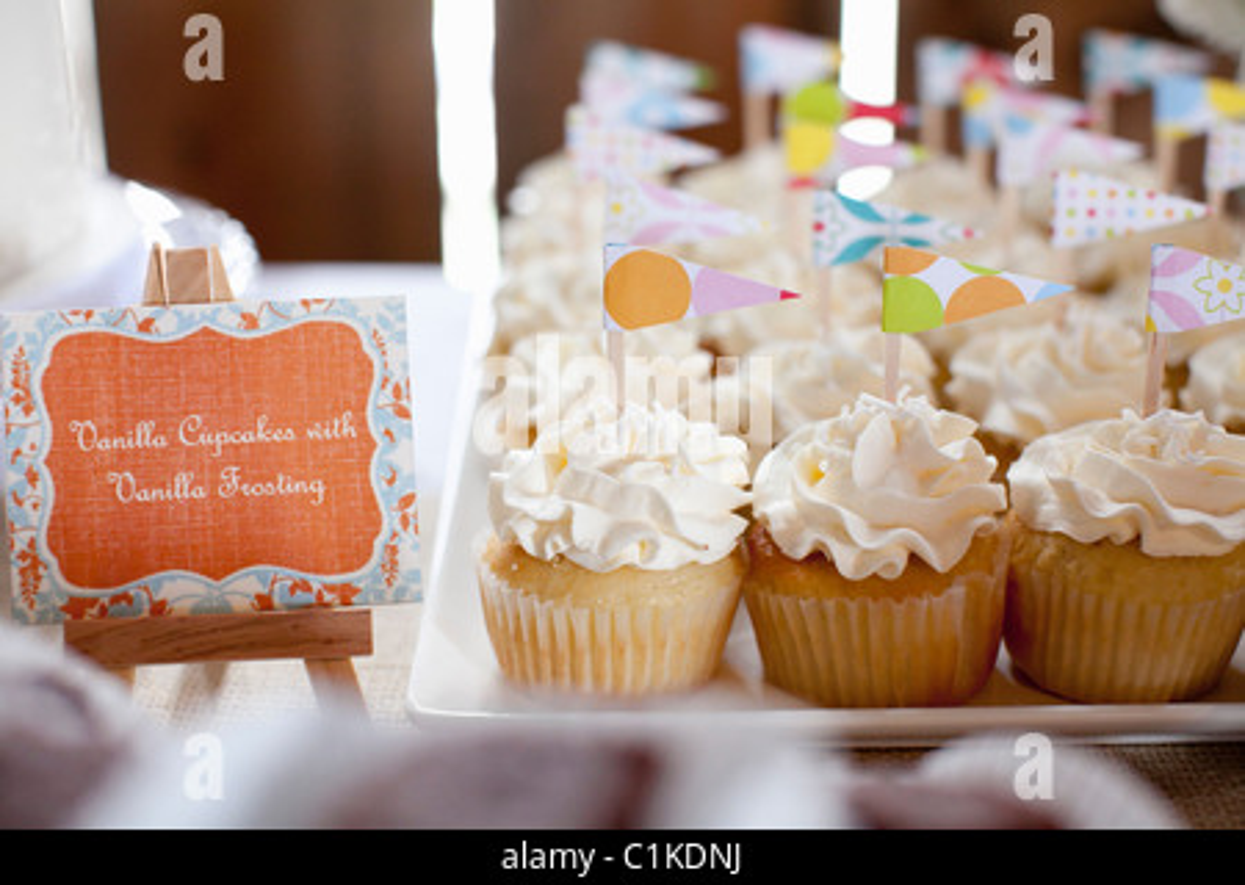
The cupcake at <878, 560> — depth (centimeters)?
52.5 cm

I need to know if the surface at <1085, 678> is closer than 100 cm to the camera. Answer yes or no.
yes

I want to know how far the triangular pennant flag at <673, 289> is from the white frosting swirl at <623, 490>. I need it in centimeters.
5.4 cm

